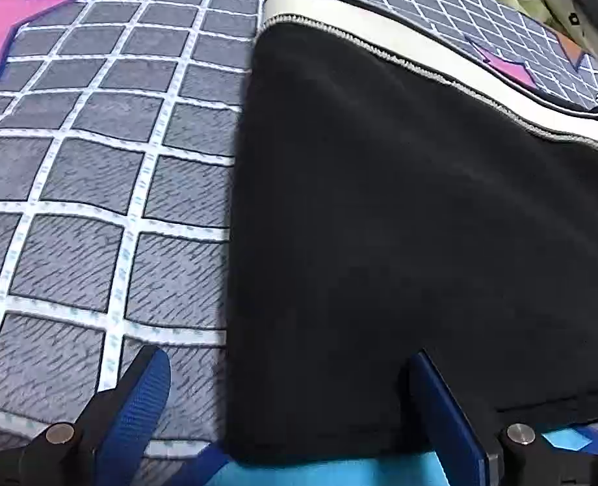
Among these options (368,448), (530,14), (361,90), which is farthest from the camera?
(530,14)

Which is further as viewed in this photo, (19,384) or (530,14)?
(530,14)

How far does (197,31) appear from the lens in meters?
0.227

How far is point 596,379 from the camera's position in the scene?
13.0 centimetres

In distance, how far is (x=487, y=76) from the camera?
225mm

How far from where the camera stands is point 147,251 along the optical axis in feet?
0.422

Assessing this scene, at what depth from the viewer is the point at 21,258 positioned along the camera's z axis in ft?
0.374

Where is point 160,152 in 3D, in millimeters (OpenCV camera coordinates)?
(-57, -38, 157)

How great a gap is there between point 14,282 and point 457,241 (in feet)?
0.523

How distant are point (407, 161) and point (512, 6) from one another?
0.695 metres

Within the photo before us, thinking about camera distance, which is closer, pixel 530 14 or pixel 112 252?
pixel 112 252

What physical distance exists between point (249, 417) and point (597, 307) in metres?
0.162

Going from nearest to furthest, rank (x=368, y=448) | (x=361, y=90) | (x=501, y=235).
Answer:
(x=368, y=448)
(x=501, y=235)
(x=361, y=90)

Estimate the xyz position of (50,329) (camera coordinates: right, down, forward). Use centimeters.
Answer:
(-7.5, 2.6, 10.3)

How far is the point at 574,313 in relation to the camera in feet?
0.469

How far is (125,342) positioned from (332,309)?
0.063 metres

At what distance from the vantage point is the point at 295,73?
166 mm

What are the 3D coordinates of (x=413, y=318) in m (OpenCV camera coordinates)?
(0.036, 0.024, 0.123)

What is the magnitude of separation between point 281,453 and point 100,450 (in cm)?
5.0

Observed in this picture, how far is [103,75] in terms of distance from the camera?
182 mm

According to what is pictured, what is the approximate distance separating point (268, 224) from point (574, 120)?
0.832ft

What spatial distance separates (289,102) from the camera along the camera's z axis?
15.8 cm

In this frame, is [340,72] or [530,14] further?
[530,14]
